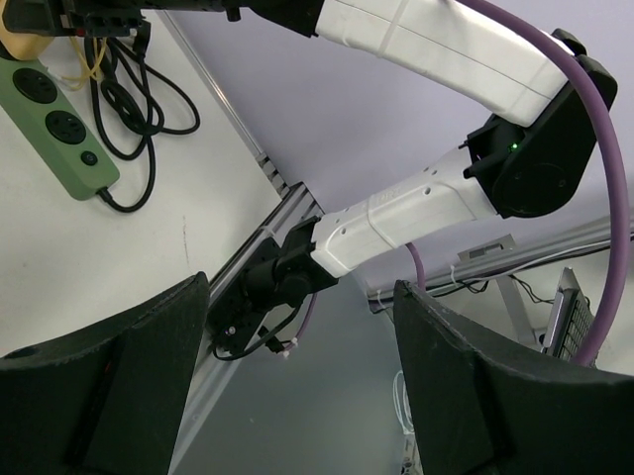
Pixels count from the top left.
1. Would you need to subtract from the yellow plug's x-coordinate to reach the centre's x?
no
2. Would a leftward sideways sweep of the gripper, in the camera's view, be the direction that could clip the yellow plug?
yes
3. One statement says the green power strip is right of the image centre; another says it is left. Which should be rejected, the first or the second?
the first
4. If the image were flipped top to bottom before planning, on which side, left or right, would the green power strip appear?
left
